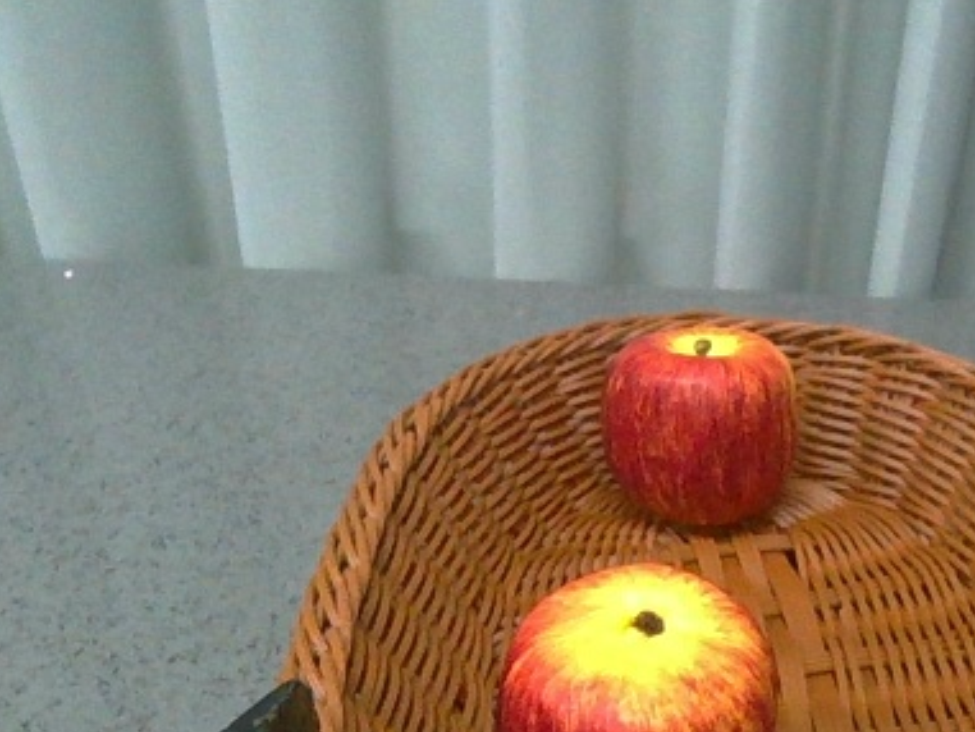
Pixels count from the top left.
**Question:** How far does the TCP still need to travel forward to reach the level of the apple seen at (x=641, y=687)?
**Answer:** about 9.0 cm

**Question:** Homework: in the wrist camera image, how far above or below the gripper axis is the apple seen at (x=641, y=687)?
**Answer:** down by 8.3 cm

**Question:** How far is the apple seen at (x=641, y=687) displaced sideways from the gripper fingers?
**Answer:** left by 0.9 cm

